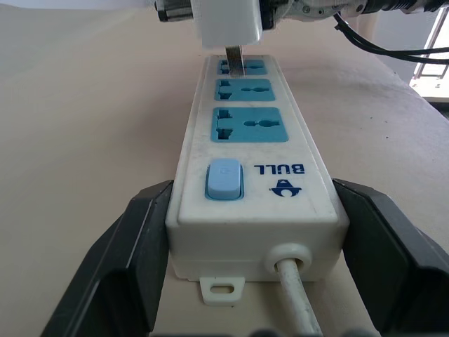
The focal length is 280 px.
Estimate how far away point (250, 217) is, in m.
0.082
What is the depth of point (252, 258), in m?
0.091
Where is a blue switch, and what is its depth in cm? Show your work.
Pixel: (223, 184)
Edges: (207, 179), (242, 179)
Size in the image = 242 - 207 = 35 px
Real size ≈ 1.2 cm
Distance from the camera = focal length * real size / size in the image = 280 * 1.2 / 35 = 9.6 cm
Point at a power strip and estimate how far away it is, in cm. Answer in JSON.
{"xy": [255, 203], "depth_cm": 8.6}
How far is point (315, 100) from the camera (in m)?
0.227
